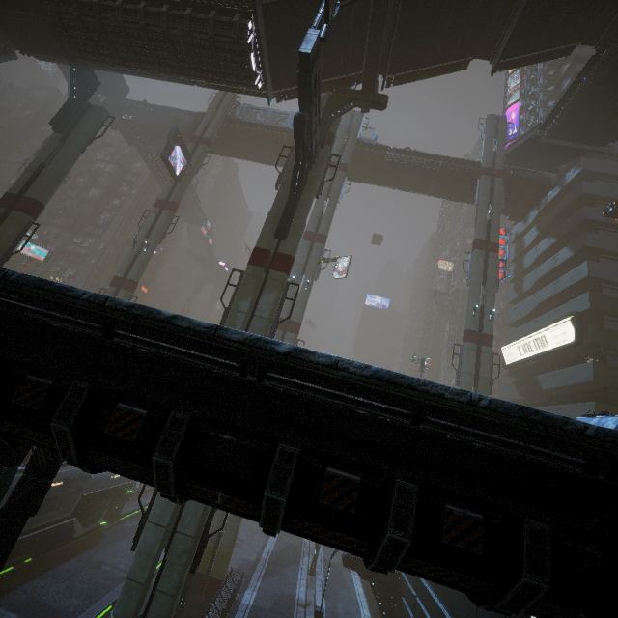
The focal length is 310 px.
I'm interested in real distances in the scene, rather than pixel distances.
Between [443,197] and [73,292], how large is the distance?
4174 centimetres

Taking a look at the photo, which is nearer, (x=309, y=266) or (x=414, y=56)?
(x=414, y=56)

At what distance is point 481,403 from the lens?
2793 mm

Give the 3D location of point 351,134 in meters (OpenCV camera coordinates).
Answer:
(4.70, -19.05, 33.78)

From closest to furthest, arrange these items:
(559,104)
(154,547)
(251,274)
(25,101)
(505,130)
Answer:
1. (154,547)
2. (251,274)
3. (559,104)
4. (505,130)
5. (25,101)

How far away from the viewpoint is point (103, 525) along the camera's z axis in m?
25.0

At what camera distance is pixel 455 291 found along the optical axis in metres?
58.4

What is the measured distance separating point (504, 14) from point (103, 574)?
43.3 meters

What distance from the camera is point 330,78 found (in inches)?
758

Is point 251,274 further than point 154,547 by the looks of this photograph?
Yes

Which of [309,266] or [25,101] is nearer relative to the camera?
[309,266]

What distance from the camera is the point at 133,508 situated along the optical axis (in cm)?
3067

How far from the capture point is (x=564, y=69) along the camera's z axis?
38.2 m

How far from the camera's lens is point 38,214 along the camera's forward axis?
60.0 feet

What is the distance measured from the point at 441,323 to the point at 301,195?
203 feet

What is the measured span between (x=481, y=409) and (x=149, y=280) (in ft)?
237

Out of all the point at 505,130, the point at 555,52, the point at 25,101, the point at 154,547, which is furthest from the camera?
the point at 25,101

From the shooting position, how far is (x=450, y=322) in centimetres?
5753

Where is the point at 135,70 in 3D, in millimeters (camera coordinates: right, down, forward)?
(-11210, -15394, 19984)

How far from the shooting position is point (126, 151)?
5819cm

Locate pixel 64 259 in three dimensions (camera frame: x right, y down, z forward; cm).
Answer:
(-4184, -850, 5281)

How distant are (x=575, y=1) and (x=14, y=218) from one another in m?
34.2

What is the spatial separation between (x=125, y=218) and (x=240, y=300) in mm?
52195
